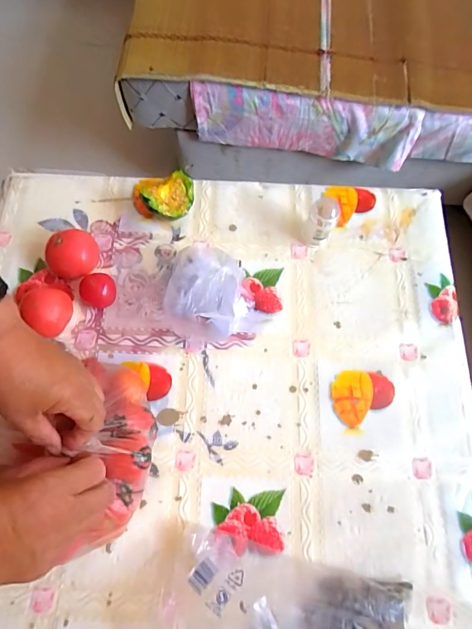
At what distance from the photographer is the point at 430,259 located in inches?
22.49

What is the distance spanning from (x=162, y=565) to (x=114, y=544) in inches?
2.41

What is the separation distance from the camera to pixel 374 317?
0.541 meters

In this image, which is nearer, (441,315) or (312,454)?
(312,454)

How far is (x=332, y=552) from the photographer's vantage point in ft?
1.458

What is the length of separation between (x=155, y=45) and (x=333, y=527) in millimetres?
947

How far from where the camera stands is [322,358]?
0.520 metres

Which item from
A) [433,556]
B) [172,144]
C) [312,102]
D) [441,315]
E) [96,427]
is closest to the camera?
[96,427]

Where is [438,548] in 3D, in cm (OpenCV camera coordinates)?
(24.0, 27.9, 45.0)

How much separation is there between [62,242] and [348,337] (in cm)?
41.4

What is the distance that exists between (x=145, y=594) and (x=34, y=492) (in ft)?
0.776

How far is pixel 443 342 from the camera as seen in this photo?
1.740 feet

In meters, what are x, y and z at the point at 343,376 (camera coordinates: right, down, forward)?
(0.145, 0.084, 0.510)

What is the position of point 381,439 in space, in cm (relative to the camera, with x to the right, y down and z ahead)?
(18.7, 16.1, 48.5)

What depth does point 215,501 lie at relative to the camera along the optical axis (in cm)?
45.9

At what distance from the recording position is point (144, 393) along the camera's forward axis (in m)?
0.476

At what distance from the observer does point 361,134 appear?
2.668 ft

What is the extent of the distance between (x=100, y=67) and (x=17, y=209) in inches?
53.24

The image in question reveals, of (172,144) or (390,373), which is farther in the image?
(172,144)

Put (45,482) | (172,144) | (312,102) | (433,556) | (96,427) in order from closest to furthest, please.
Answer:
1. (45,482)
2. (96,427)
3. (433,556)
4. (312,102)
5. (172,144)

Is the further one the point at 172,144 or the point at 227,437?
the point at 172,144

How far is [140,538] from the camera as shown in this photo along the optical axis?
0.442 metres

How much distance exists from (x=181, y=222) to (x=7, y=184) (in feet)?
0.960
